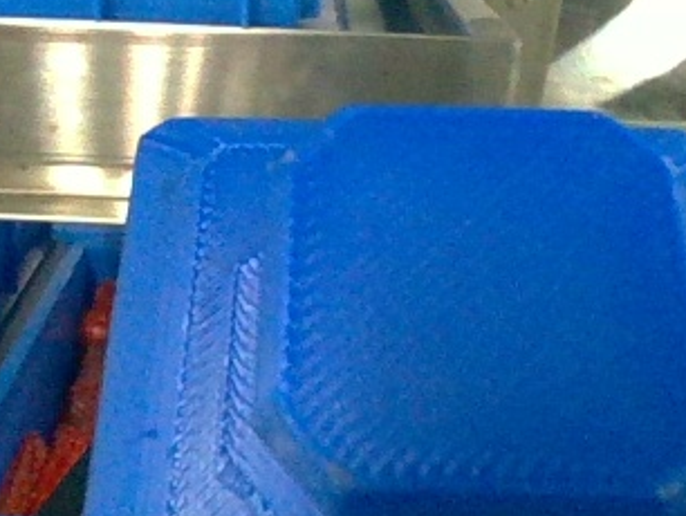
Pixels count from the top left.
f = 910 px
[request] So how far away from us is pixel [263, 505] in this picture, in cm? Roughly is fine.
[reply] 6 centimeters
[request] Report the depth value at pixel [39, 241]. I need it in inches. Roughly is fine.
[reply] 51 inches
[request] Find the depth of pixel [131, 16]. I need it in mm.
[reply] 402 millimeters
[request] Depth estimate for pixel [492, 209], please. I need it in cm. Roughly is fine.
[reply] 7 centimeters
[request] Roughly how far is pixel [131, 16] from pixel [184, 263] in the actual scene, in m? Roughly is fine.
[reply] 0.36 meters
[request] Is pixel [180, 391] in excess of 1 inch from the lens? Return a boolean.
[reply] true
